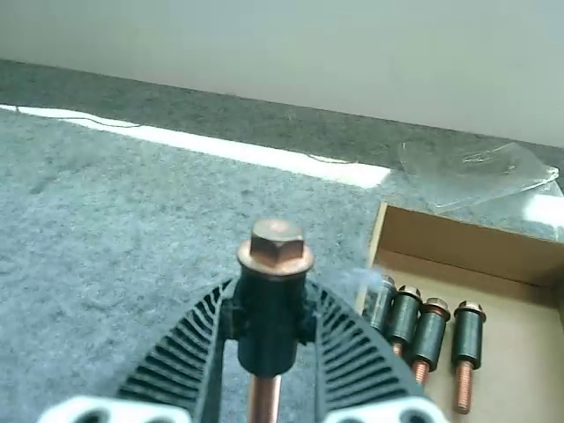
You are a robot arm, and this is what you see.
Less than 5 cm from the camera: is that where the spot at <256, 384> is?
no
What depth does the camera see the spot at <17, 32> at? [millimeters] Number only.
534
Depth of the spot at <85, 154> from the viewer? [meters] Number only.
0.411
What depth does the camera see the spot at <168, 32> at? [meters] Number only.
0.483
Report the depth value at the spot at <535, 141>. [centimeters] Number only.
46.2
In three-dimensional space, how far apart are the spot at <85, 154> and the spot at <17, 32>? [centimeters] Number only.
27.4
